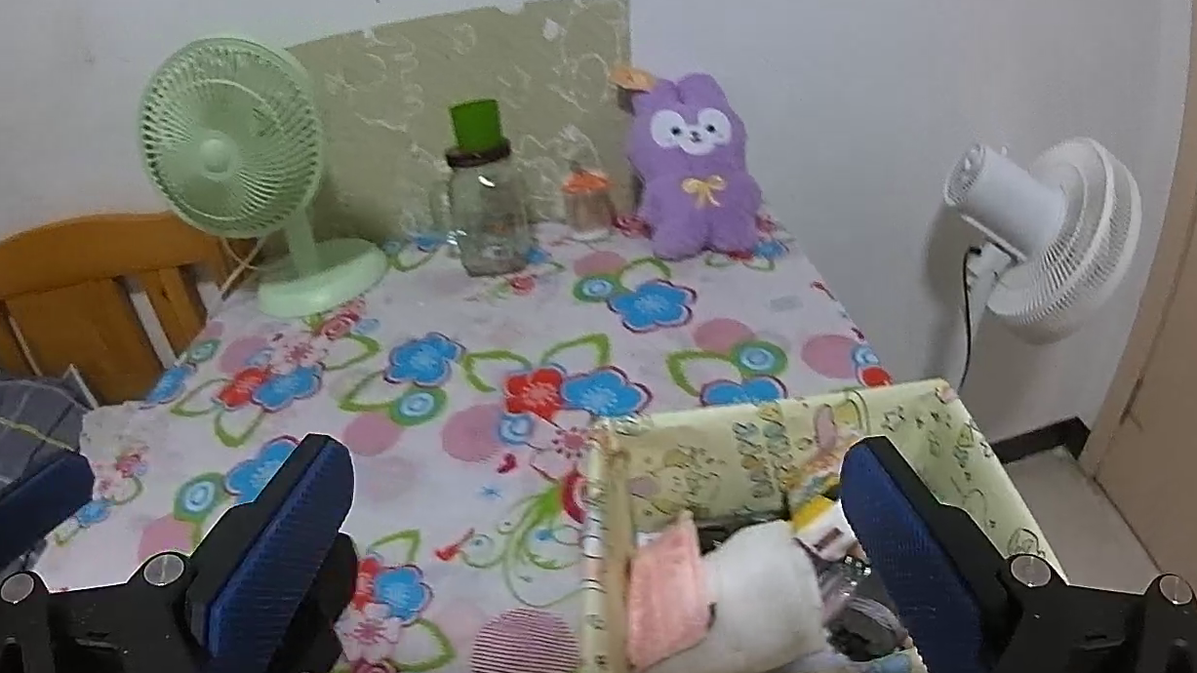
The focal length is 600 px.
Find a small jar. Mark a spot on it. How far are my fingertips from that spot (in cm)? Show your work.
Where the fingertips would meet: pixel (600, 437), depth ≈ 12.9 cm
Small jar: pixel (591, 199), depth ≈ 68.7 cm
Ahead = object depth - fingertip depth = 68.7 - 12.9 = 55.8 cm
Right of the fingertips ≈ -0.5 cm
Down from the fingertips ≈ -12.0 cm
Distance = √(ahead² + right² + down²) = √(55.8² + (-0.5)² + (-12.0)²) = 57.1 cm
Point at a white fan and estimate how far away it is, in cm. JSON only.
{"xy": [1050, 238], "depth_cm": 60.2}
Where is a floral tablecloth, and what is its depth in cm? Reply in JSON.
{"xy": [445, 365], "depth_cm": 51.8}
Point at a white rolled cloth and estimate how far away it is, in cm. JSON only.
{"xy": [762, 609], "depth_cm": 21.1}
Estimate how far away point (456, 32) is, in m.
0.673
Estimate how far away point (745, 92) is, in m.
0.719
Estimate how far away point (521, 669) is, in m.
0.264
